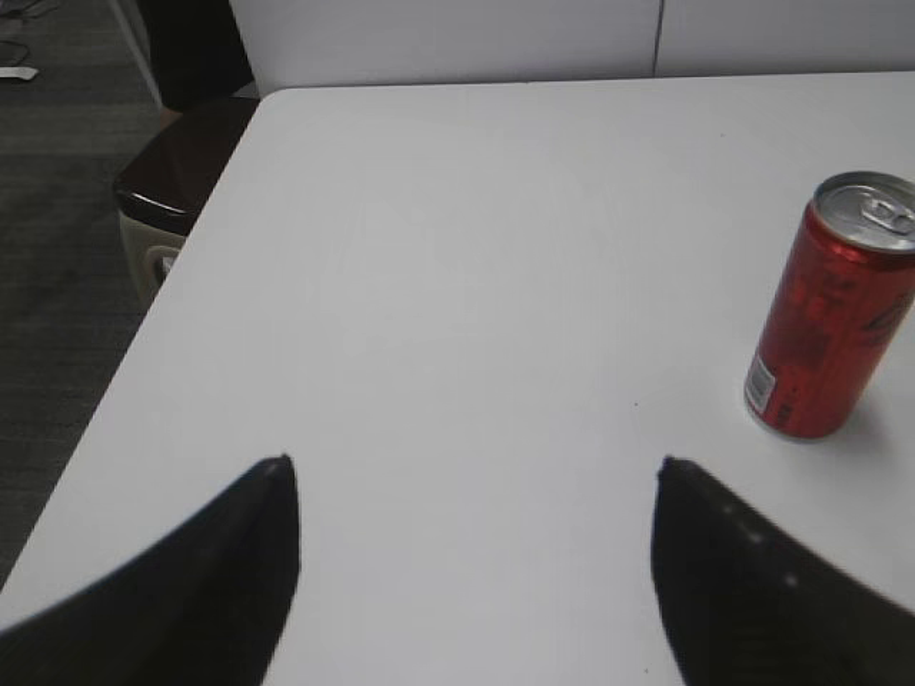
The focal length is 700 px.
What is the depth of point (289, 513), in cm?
11.4
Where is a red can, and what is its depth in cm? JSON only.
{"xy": [847, 289], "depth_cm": 30.9}
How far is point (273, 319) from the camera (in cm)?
47.0
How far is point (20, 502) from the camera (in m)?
1.087
